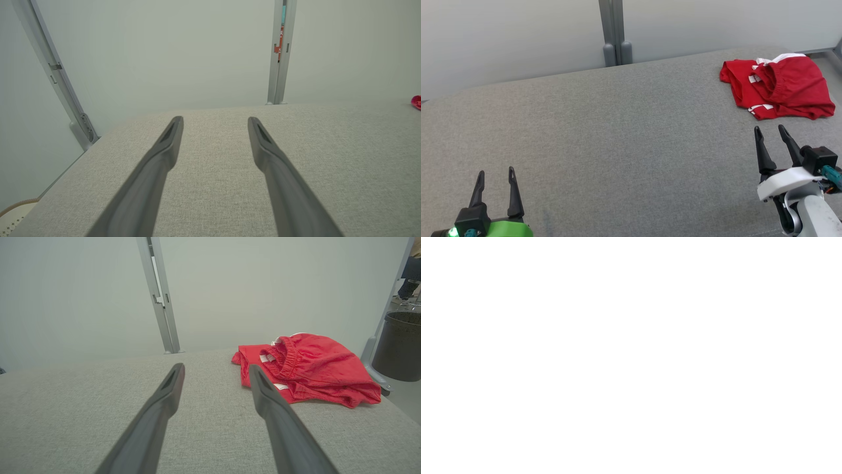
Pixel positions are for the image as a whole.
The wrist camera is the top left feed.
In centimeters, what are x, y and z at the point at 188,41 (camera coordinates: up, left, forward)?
(29.9, 8.8, 66.3)

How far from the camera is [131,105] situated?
816mm

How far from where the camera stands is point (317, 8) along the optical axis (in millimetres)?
587

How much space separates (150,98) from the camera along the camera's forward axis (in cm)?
79.2

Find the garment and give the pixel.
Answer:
(416, 101)

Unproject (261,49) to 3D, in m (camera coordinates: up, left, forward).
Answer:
(0.266, -0.214, 0.668)

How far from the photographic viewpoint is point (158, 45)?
0.68 meters

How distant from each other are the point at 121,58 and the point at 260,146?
31.23 inches

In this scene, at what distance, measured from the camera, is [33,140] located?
0.57 meters

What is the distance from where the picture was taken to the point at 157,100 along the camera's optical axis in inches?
31.27

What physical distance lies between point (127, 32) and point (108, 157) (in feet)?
1.82

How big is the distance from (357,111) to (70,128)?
3.507ft

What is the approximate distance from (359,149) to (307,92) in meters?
0.54

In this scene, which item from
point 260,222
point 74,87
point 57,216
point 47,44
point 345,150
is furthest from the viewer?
point 74,87

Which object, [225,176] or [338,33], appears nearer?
[225,176]

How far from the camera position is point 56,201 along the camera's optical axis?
9.70 inches

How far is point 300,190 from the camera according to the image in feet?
0.20

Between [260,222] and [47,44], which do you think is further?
[47,44]
